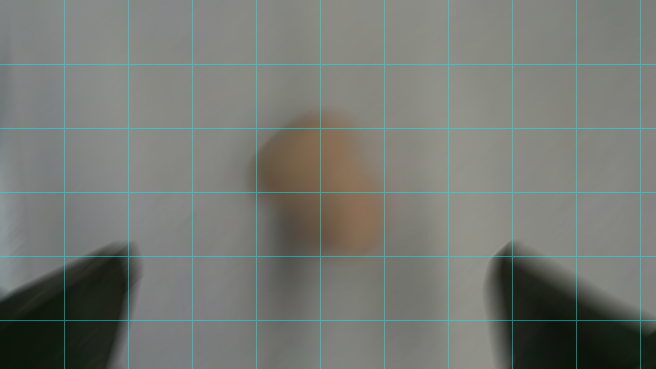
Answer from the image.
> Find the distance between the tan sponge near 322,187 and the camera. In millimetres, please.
219 mm.
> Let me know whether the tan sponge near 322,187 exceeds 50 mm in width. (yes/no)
No.
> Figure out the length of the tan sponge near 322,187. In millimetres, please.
56 mm.
